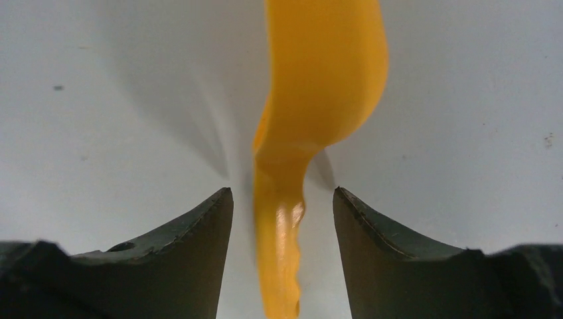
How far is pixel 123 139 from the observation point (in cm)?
15.6

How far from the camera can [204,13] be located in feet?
0.424

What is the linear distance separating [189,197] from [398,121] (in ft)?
0.397

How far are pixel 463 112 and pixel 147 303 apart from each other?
14.8 cm

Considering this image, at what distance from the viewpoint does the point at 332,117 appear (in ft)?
0.383

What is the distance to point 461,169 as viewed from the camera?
146 millimetres

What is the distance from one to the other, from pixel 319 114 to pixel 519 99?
0.098 m

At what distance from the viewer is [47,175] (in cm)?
16.9

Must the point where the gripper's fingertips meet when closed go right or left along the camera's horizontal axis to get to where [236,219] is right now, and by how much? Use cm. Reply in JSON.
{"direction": "left", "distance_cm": 2.8}

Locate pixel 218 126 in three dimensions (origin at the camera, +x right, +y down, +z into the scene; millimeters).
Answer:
(-34, -18, 148)

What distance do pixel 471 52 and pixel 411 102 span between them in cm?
3.2

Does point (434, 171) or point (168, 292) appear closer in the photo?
point (168, 292)

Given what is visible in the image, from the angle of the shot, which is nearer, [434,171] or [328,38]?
[328,38]

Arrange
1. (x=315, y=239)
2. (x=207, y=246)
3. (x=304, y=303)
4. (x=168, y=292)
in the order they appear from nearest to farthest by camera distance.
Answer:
(x=168, y=292), (x=207, y=246), (x=315, y=239), (x=304, y=303)

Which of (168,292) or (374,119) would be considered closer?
(168,292)

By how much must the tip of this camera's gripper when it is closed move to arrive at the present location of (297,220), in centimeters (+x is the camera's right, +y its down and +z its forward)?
(0.8, 1.5, 0.2)

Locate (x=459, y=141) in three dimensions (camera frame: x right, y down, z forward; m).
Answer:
(0.087, -0.010, 0.141)

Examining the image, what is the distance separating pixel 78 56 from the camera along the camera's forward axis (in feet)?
0.463

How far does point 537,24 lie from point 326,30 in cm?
9.4

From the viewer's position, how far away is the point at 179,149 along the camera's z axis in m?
0.155

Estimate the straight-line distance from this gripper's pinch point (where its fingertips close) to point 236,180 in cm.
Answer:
2.9

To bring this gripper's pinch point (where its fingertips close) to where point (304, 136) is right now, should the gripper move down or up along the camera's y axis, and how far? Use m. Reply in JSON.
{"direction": "up", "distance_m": 0.027}

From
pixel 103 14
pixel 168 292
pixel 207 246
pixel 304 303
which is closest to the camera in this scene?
pixel 168 292

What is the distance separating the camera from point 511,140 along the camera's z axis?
0.455 feet

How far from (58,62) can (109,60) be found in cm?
2.7

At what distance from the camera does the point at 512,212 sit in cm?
15.3

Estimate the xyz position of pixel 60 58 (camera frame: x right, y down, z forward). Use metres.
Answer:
(-0.112, -0.051, 0.142)
